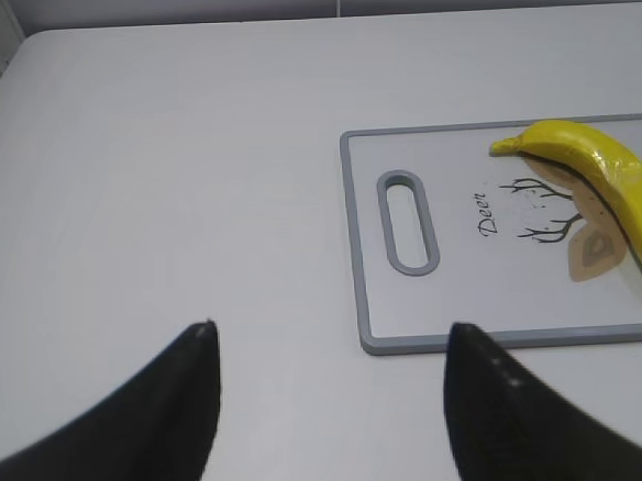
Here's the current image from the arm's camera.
When the surface at [236, 473] and the surface at [90, 340] are compared by camera distance, the farther is the surface at [90, 340].
The surface at [462, 409] appears at a camera distance of 3.7 inches.
From the camera's viewpoint, the closer of the surface at [256, 101] and the surface at [148, 42] is the surface at [256, 101].
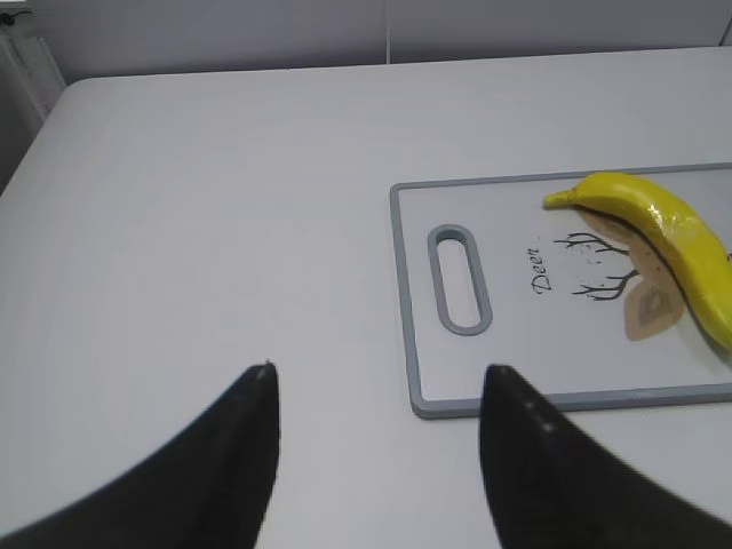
When the surface at [685, 461] and the surface at [197, 454] are compared by camera distance, the farther is the surface at [685, 461].
The surface at [480, 68] appears at a camera distance of 26.1 inches.
From the camera's viewpoint, the closer of the surface at [216, 272] and the surface at [206, 130] is the surface at [216, 272].
